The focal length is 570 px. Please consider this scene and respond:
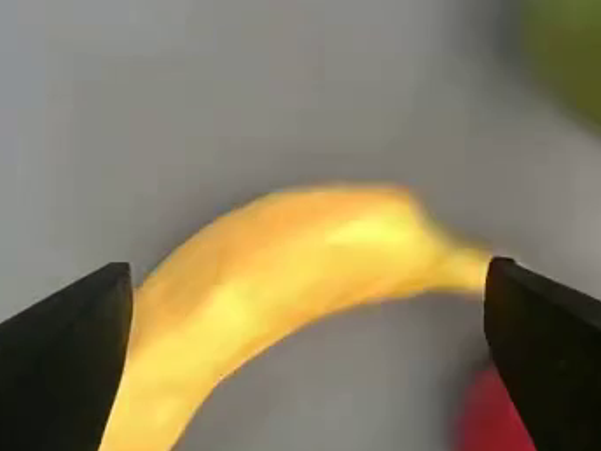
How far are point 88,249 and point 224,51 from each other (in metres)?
0.073

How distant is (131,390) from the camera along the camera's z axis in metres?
0.150

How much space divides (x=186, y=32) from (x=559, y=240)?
128mm

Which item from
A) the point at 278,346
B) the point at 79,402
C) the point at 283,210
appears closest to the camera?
the point at 79,402

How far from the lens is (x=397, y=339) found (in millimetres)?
186

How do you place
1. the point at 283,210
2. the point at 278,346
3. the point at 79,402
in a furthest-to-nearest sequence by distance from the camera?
the point at 278,346, the point at 283,210, the point at 79,402

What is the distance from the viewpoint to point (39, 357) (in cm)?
6.9

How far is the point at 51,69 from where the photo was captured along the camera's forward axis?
0.156 metres

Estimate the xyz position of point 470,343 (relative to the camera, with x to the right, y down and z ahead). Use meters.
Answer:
(0.054, 0.037, 0.187)

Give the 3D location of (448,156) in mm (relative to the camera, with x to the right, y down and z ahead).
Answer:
(43, -20, 169)

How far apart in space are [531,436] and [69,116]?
13.9cm

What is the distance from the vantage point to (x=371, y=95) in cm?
16.3

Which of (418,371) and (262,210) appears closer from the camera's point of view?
(262,210)

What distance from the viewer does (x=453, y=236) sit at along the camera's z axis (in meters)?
0.175

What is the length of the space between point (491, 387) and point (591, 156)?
0.243 feet

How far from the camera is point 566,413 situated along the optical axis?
85 millimetres

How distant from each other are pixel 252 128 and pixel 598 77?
0.288 feet

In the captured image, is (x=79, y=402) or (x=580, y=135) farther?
(x=580, y=135)

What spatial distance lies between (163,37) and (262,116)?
0.036m

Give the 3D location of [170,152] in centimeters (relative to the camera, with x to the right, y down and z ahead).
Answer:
(-3.8, -2.1, 16.5)

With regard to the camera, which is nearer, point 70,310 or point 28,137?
point 70,310

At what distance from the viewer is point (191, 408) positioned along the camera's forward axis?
0.511ft

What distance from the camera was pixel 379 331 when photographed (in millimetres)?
185
